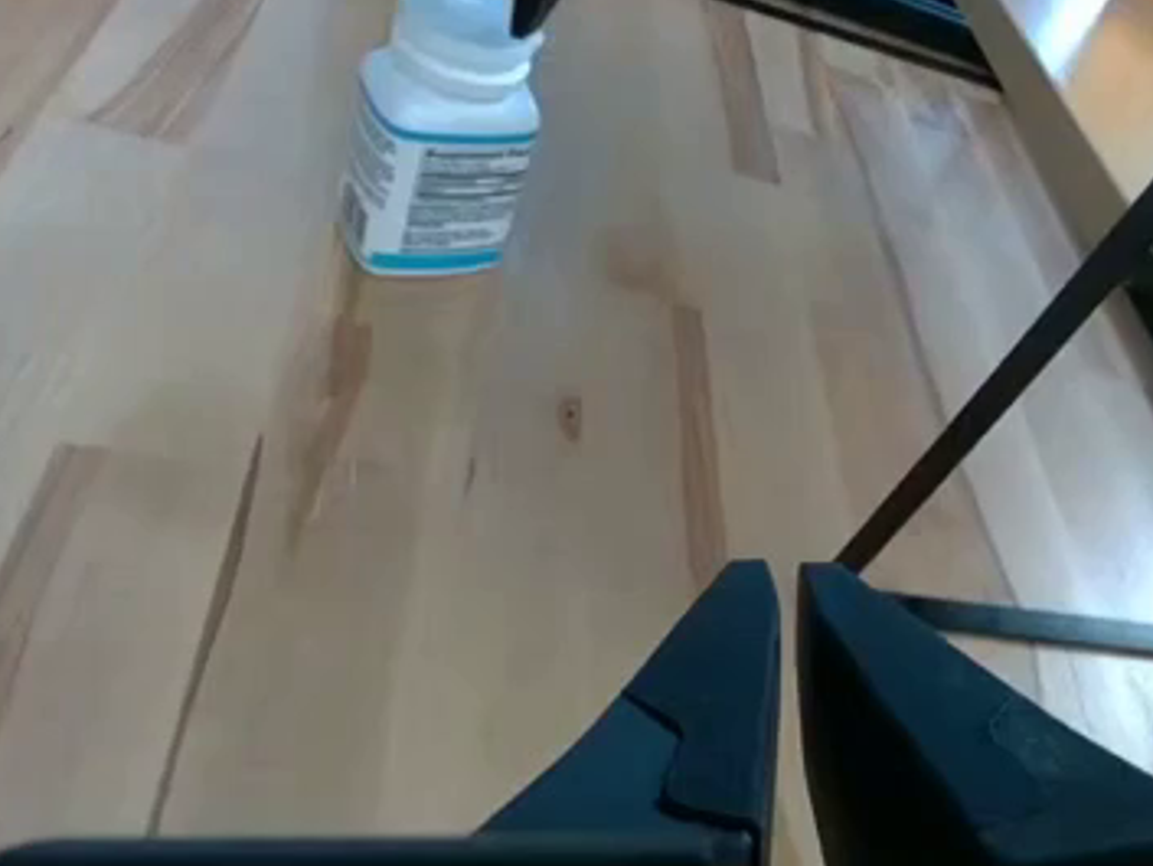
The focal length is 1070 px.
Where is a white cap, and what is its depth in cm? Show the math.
Position in the image: (455, 37)
Edges: (400, 3), (530, 55)
Apparent span = √((530 − 400)² + (55 − 3)²) = 140 px
Physical span ≈ 3.7 cm
Distance from the camera = focal length × physical span ÷ apparent span = 1070 × 3.7 ÷ 140 = 28.3 cm
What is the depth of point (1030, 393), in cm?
42.4
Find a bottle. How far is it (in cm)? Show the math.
Position in the image: (445, 106)
Edges: (353, 115), (533, 143)
Apparent span = √((533 − 353)² + (143 − 115)²) = 182 px
Physical span ≈ 5.2 cm
Distance from the camera = focal length × physical span ÷ apparent span = 1070 × 5.2 ÷ 182 = 30.6 cm
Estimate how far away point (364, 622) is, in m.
0.255
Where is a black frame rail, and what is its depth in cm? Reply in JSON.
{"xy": [1144, 266], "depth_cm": 20.9}
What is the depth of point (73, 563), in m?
0.239
